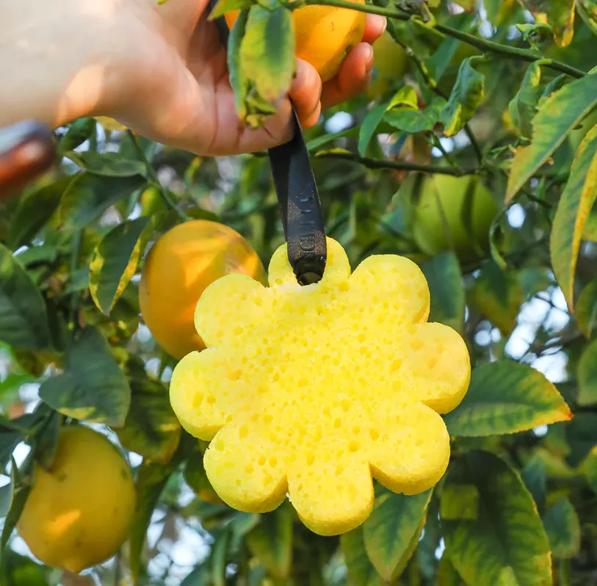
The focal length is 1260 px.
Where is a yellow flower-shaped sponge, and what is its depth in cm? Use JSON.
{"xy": [322, 388], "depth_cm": 46.8}
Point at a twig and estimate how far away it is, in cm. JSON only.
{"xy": [397, 164], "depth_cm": 69.6}
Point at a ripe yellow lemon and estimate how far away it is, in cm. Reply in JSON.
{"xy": [79, 503], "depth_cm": 68.2}
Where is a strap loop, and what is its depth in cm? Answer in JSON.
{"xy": [296, 198], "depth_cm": 47.9}
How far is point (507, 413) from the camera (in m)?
0.580
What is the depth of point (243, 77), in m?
0.448
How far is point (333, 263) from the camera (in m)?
0.486
